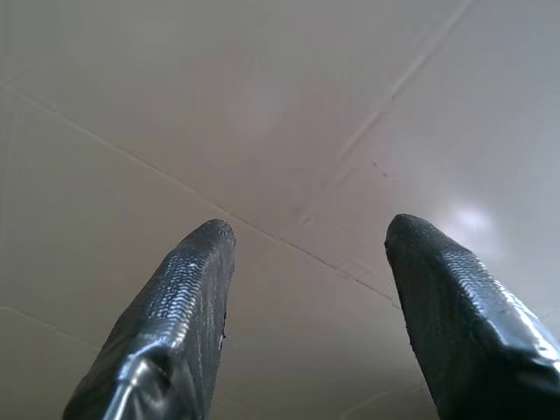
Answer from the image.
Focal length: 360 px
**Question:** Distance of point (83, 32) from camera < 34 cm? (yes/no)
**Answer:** yes

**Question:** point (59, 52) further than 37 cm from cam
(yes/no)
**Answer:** no

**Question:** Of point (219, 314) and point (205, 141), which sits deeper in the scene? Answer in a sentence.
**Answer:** Of point (219, 314) and point (205, 141), the more distant from the viewpoint is point (205, 141).

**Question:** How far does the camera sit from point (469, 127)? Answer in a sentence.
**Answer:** The image puts point (469, 127) at a depth of 20.0 cm.

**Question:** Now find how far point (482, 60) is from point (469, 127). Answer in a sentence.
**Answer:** As the crow flies, point (469, 127) to point (482, 60) is 3.6 cm.

